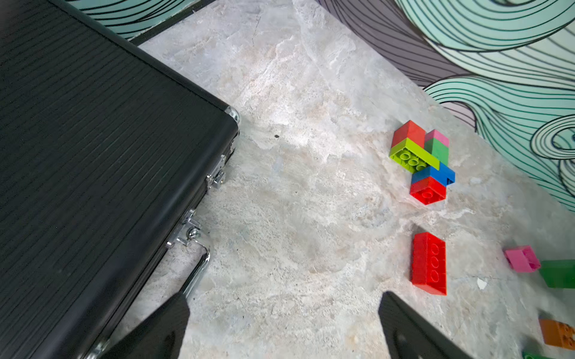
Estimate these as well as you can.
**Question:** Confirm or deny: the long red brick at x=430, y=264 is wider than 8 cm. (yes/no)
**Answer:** No

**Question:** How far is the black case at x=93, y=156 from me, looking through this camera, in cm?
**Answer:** Maybe 13.3 cm.

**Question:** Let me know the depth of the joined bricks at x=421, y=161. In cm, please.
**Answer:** Roughly 31.2 cm from the viewpoint.

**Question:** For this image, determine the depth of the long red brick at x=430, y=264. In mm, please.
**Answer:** About 253 mm from the camera.

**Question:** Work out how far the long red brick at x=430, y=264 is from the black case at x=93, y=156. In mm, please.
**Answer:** Straight line: 351 mm.

